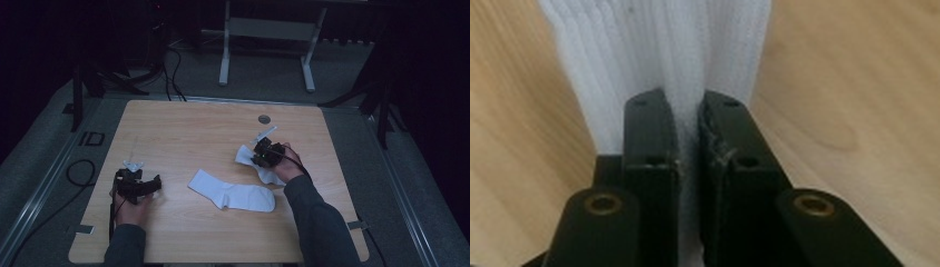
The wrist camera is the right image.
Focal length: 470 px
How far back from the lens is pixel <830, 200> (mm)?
Approximately 77mm
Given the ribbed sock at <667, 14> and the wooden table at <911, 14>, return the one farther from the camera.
The wooden table
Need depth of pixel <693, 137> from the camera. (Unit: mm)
Approximately 103mm
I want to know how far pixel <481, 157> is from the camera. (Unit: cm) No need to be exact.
Approximately 14cm
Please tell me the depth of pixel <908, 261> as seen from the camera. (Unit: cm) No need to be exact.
Approximately 17cm
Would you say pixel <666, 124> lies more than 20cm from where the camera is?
No
